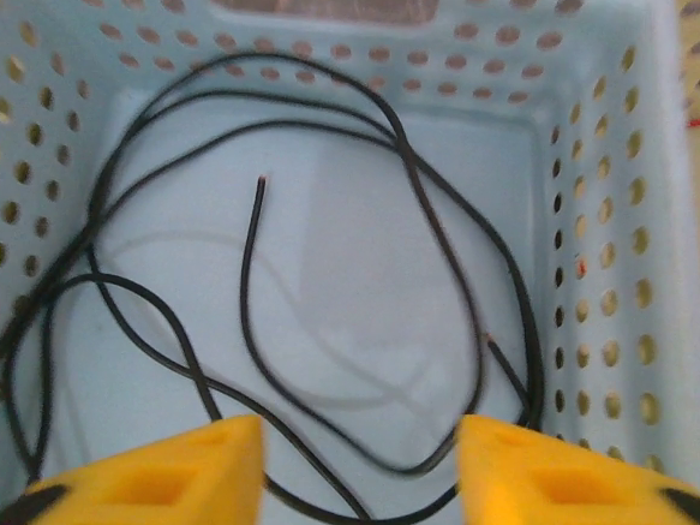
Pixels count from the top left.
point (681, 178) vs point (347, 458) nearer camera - point (681, 178)
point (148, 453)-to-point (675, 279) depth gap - 0.035m
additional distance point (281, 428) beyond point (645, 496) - 0.114m
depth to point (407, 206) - 0.200m
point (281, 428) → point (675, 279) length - 0.136m
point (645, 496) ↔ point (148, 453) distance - 0.073m
